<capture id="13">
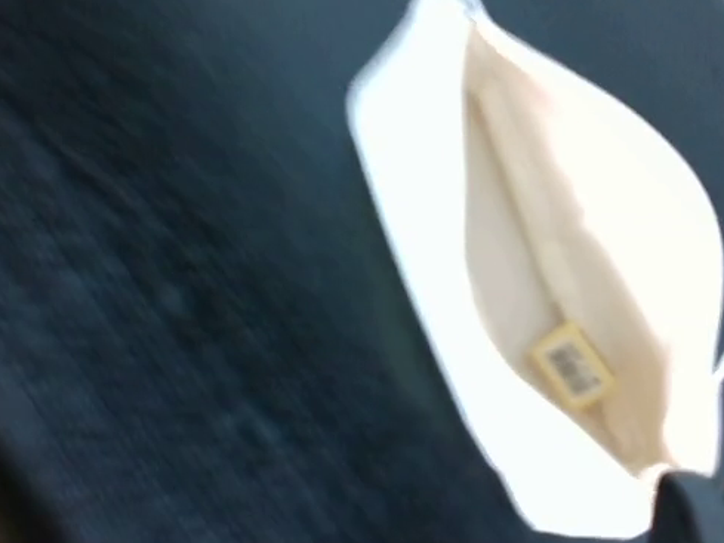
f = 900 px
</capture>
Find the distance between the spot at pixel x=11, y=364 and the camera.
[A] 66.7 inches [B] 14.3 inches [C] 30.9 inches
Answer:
B
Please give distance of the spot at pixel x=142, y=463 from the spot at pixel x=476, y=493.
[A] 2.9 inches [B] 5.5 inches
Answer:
B
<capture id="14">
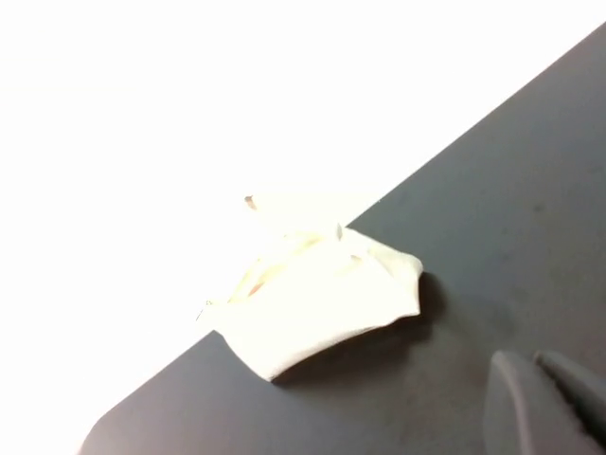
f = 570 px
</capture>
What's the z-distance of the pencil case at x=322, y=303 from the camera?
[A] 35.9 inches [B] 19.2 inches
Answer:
B
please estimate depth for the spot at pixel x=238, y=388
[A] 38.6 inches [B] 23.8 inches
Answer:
B
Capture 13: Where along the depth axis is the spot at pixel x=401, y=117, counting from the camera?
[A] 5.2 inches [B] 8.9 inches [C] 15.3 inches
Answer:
C
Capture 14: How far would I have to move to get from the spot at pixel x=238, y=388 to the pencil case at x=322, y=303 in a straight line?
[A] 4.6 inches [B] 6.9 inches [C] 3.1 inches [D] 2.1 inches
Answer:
B
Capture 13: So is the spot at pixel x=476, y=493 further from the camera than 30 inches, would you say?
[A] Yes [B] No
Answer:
B
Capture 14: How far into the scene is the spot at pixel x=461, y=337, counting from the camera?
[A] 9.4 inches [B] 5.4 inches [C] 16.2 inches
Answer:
C
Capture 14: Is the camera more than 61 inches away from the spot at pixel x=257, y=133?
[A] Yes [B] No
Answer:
B
